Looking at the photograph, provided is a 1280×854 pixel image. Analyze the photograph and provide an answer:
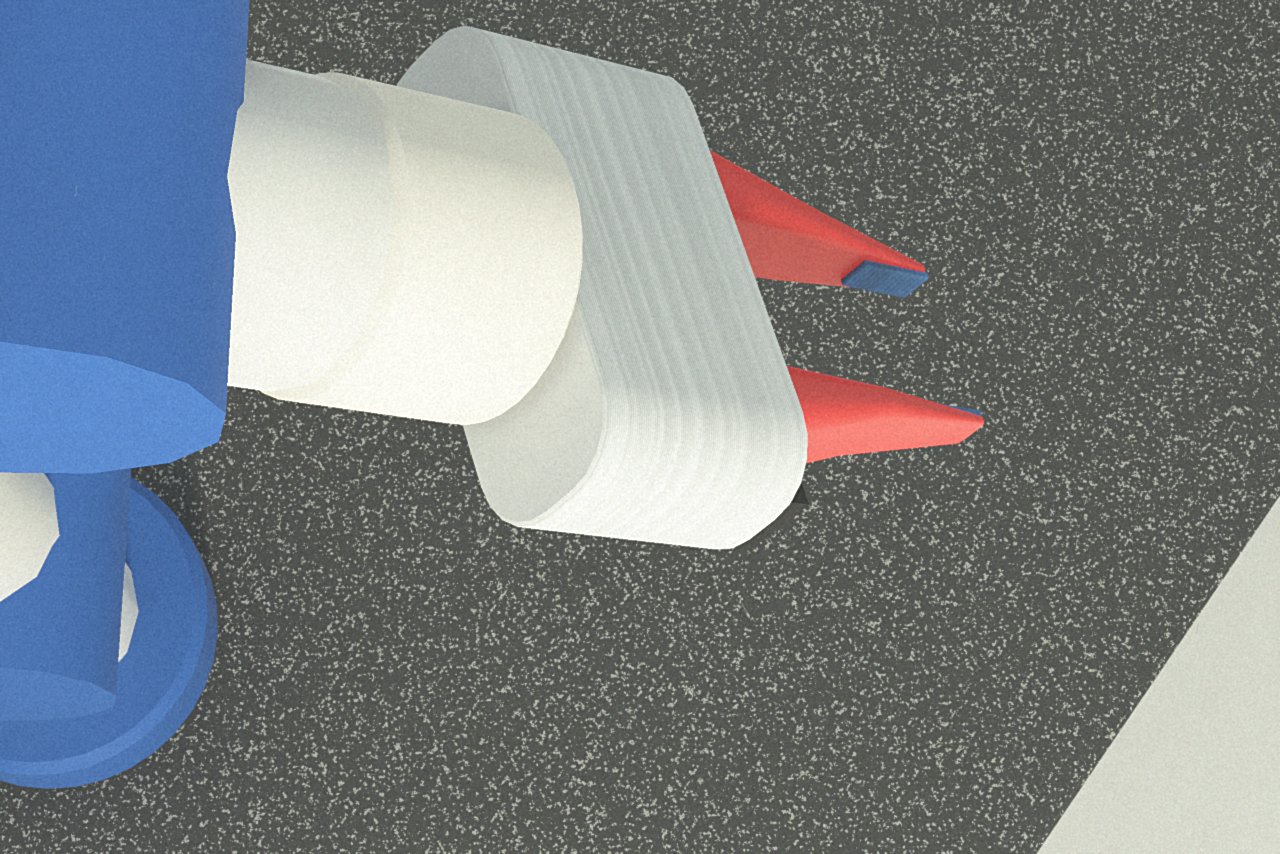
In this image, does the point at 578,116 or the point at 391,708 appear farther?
the point at 391,708

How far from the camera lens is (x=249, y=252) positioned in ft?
2.040

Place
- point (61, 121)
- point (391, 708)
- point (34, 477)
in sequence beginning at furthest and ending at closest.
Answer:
point (391, 708), point (34, 477), point (61, 121)

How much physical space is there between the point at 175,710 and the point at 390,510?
0.113 meters

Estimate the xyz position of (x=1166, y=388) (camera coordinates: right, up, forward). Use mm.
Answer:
(201, 15, 1168)

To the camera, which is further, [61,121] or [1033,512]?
[1033,512]

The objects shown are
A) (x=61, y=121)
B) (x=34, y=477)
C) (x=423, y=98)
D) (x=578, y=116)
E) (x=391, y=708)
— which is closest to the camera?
(x=61, y=121)

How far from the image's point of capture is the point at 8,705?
1.030m

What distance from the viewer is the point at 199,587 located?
111.5 cm

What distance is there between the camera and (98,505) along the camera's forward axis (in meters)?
1.008

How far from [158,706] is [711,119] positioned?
1.036ft

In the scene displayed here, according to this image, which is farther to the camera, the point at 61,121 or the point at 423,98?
the point at 423,98

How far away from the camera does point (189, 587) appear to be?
1.113 meters

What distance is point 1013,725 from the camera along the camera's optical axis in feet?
3.708

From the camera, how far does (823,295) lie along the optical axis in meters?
1.180

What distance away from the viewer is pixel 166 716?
1105 mm

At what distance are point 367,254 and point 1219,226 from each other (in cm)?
61.5

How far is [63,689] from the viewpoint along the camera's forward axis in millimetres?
1004

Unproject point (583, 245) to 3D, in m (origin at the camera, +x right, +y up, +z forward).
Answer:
(-0.013, 0.041, 0.694)

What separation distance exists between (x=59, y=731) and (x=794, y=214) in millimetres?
438

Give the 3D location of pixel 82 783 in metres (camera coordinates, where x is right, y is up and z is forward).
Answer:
(-0.204, -0.131, 1.121)

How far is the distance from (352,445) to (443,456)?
0.035 metres
